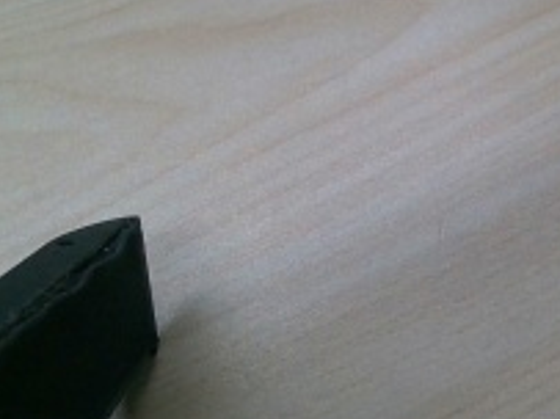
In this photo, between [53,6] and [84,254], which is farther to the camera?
[53,6]

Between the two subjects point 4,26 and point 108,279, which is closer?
point 108,279

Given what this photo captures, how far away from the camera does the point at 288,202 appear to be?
0.361 ft

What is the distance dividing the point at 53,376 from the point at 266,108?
67 millimetres

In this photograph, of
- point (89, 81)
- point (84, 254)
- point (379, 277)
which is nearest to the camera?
point (84, 254)

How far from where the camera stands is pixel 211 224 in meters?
0.11

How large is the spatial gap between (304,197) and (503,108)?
4.2cm

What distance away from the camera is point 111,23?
13.6cm

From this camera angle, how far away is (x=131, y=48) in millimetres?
132

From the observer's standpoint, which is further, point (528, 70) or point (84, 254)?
point (528, 70)

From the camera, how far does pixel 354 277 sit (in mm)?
102

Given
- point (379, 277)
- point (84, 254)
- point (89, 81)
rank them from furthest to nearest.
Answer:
point (89, 81) → point (379, 277) → point (84, 254)

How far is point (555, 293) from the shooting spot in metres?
0.09

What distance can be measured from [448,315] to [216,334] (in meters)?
0.04

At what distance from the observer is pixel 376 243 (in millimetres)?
104

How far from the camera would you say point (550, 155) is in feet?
0.34

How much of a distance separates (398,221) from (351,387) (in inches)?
1.17

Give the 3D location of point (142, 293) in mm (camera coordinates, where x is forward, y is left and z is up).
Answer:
(89, 19, -12)

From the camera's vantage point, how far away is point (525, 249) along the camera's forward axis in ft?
0.32

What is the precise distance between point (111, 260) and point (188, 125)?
0.05 metres

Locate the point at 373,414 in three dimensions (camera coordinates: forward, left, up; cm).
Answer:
(9.1, -1.4, -3.2)

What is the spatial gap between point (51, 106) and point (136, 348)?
2.43 inches

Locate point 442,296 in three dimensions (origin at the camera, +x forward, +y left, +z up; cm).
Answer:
(9.7, -2.7, -1.5)
